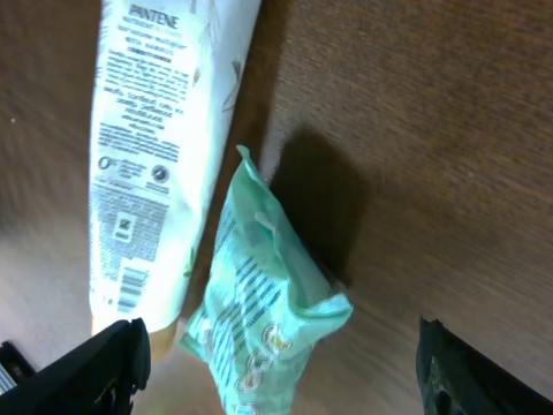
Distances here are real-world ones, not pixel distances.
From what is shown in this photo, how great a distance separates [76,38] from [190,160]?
12.6 cm

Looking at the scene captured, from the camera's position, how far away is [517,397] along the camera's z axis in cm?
6.1

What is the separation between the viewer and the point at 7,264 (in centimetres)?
38.5

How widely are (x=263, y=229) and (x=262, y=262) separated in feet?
0.039

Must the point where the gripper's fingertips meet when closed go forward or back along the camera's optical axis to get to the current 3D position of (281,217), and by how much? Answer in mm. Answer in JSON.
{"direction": "forward", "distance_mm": 40}

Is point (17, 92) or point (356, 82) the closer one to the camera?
point (356, 82)

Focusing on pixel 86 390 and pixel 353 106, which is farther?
pixel 353 106

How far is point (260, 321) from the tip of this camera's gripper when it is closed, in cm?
3.2

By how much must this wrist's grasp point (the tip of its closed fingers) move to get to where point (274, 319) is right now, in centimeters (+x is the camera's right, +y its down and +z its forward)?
(0.1, 0.2, 2.8)

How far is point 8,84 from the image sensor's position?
277mm

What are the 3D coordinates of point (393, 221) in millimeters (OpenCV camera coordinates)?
(44, 5, 141)

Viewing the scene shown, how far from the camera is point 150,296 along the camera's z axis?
0.182 metres

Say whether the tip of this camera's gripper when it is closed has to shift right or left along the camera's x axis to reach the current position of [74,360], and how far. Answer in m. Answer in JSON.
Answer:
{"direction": "left", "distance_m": 0.037}

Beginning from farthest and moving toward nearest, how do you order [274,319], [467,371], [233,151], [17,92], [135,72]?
[17,92]
[233,151]
[135,72]
[274,319]
[467,371]

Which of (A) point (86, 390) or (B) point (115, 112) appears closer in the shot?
(A) point (86, 390)

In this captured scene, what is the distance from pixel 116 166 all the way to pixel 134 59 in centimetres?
4.8

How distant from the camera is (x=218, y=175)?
0.171 metres

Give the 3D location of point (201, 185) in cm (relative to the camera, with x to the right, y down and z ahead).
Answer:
(-3.4, -1.0, 16.6)

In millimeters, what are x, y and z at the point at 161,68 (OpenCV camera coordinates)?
(-46, -56, 149)

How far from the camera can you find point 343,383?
0.577 feet

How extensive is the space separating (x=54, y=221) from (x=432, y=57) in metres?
0.295

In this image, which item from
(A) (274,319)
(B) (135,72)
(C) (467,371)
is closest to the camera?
(C) (467,371)

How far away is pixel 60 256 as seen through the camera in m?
0.309

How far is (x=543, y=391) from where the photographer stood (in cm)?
12.8

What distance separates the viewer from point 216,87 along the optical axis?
14.7cm

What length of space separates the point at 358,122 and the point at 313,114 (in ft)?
0.061

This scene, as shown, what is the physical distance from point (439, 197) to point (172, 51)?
0.372 feet
